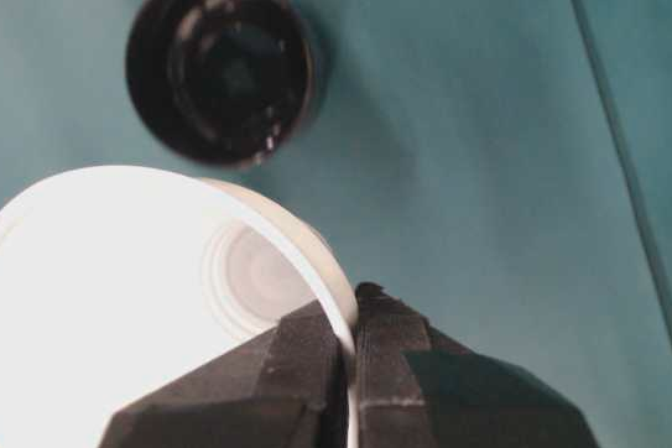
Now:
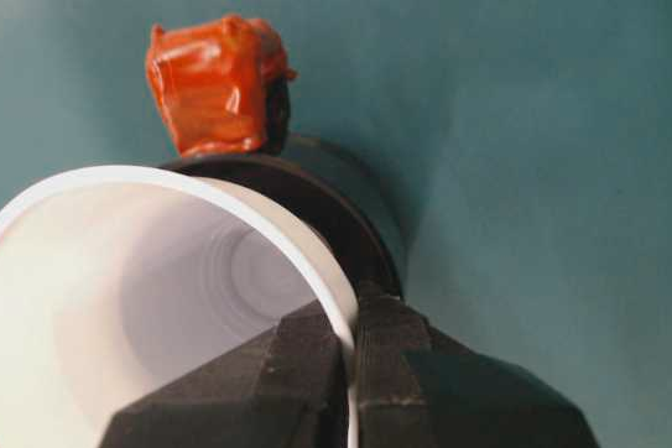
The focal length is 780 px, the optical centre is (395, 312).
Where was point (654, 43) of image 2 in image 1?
out of view
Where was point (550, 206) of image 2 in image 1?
[425, 51]
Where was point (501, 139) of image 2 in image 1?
[390, 10]
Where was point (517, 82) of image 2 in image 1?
out of view
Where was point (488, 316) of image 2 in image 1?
[393, 128]
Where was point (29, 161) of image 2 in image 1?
[97, 45]
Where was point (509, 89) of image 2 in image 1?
out of view
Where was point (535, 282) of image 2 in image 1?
[421, 103]
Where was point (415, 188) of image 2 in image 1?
[339, 46]
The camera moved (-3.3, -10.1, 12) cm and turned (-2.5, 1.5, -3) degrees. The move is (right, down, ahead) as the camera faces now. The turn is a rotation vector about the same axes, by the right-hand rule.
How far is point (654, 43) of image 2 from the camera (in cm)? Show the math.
In image 1: out of view, so can't triangulate
Depth ≈ 20.5 cm
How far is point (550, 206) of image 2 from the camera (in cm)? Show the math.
In image 1: (425, 51)
Lens distortion: small
Without the rotation = (425, 51) rotated by (2.5, -1.5, 3) degrees = (420, 14)
Parallax in y = 14 − 206 = -192 px
Pixels from centre = 14 − 312 = -298 px
Depth = (focal length × move down − pixels from centre × move ahead) ÷ parallax = (780 × (-10.1) − (-298) × 12) ÷ (-192) = (-7878 − (-3576)) ÷ (-192) = -4302 ÷ (-192) = 22.4 cm
